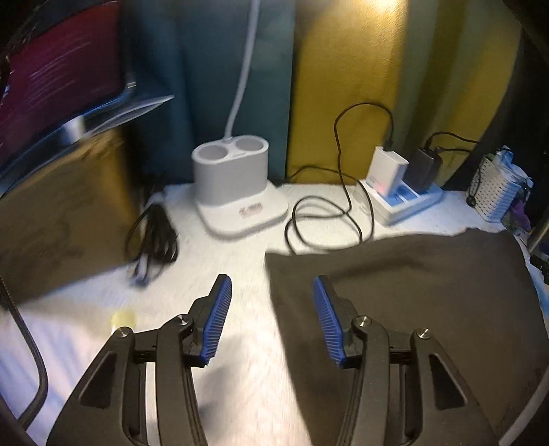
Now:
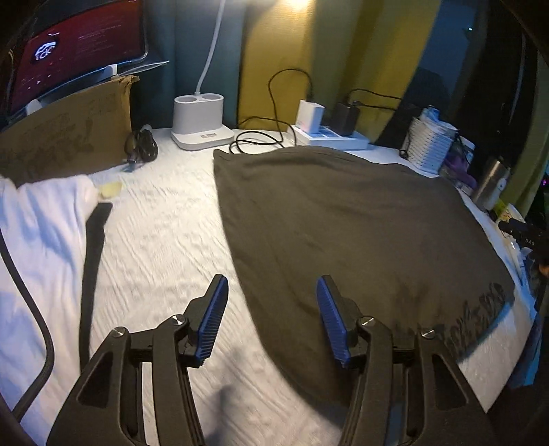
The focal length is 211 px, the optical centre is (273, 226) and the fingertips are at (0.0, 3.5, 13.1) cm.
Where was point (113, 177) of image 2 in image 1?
[121, 295]
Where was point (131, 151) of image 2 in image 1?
[137, 255]
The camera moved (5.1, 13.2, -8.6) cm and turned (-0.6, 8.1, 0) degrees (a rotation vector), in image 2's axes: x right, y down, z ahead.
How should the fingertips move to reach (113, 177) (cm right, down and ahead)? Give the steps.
Match in image 1: (121, 295)
Lens distortion: too large to triangulate
Depth by eye ≈ 22.3 cm
Right of the camera ≈ -22.1 cm
Down from the camera ≈ -6.8 cm
From the fingertips = (right, down, depth) − fingertips = (-22.1, -6.8, 22.3) − (0.0, 3.5, 13.1) = (-22.1, -10.3, 9.2) cm
Would closing now pinch that exact spot? no
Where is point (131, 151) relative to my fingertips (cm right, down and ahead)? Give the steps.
Match in image 1: (137, 255)
Lens distortion: too large to triangulate
Depth by eye ≈ 23.5 cm
Right of the camera ≈ -20.1 cm
Down from the camera ≈ -10.6 cm
From the fingertips = (right, down, depth) − fingertips = (-20.1, -10.6, 23.5) − (0.0, 3.5, 13.1) = (-20.1, -14.1, 10.4) cm
Would closing now pinch that exact spot? no
